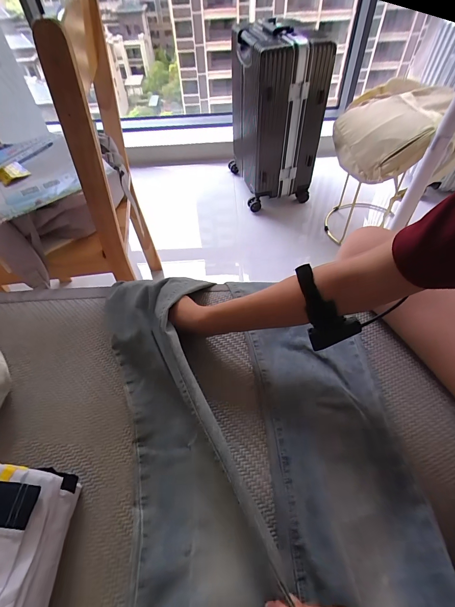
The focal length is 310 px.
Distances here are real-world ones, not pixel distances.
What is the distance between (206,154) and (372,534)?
200.1 centimetres

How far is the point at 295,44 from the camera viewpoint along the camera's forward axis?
1.114 m

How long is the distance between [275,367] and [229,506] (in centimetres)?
19.6

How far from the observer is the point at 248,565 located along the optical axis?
33.4 centimetres

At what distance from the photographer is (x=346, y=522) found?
0.367 meters

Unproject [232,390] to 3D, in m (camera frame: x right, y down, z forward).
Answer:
(0.007, 0.131, 0.468)

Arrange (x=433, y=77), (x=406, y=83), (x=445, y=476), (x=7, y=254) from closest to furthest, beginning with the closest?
(x=445, y=476) → (x=7, y=254) → (x=406, y=83) → (x=433, y=77)

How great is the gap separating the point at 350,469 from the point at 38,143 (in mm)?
990

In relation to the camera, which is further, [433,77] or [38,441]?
[433,77]

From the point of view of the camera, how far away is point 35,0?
1.396 meters

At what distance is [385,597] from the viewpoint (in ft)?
1.074

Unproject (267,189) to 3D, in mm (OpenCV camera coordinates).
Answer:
(187, -539, 1476)

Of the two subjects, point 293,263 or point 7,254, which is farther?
point 293,263

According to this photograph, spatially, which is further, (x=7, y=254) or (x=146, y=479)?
(x=7, y=254)

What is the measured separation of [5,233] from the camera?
2.253 ft

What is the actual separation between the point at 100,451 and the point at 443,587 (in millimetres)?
413

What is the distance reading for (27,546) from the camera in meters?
0.304

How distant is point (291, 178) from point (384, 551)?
4.652 ft

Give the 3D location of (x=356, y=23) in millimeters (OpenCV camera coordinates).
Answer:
(647, -1402, 1562)

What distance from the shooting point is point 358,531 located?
14.30 inches

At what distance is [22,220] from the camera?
68.0cm

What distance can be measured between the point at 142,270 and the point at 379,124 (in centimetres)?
218.5

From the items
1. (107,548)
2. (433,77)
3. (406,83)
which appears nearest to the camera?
(107,548)
